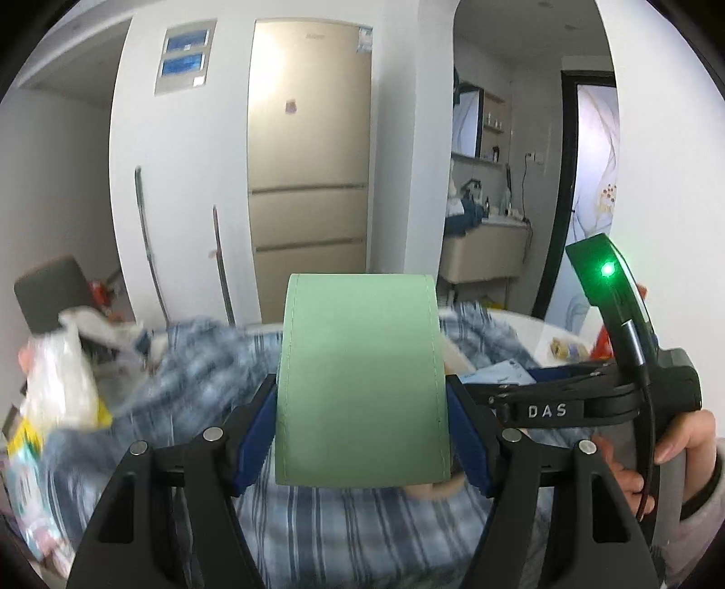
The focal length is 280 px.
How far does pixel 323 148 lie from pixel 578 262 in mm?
1136

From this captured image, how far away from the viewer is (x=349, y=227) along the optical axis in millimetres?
1221

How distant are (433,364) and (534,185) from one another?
7.643ft

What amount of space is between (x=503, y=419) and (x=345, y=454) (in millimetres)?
89

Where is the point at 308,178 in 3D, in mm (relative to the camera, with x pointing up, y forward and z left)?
(526, 1056, 225)

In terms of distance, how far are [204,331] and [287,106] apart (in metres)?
0.947

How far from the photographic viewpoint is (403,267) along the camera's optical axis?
153.1 cm

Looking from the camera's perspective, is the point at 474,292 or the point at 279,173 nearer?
the point at 279,173

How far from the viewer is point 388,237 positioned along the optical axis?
64.18 inches

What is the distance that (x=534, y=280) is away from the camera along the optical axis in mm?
1951

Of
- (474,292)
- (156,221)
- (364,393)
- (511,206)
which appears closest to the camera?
(364,393)

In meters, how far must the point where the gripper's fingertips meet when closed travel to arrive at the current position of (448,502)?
0.231

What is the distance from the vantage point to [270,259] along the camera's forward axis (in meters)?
1.158

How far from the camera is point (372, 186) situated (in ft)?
5.548

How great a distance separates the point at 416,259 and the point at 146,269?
1.660 m

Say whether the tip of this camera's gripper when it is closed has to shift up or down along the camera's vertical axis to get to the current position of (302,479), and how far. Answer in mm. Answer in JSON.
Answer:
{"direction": "down", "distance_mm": 33}

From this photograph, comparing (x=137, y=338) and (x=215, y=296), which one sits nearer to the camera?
(x=137, y=338)

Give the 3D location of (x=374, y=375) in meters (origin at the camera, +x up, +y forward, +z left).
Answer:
(-0.028, 0.111, -0.005)

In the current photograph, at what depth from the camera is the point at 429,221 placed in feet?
4.721

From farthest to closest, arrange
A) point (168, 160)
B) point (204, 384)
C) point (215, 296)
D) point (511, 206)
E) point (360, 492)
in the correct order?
point (511, 206) → point (215, 296) → point (168, 160) → point (204, 384) → point (360, 492)

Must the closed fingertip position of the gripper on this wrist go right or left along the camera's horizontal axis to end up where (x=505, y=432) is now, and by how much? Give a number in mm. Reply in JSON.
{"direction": "right", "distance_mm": 45}

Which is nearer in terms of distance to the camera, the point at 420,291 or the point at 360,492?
the point at 420,291

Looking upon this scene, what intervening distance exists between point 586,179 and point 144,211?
289.1cm

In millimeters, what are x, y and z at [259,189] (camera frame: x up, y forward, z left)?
(472, 1009, 420)

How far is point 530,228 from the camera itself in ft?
5.591

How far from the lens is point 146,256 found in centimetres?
130.7

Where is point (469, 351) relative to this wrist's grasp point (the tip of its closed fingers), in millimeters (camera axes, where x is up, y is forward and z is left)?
(-51, 361, -201)
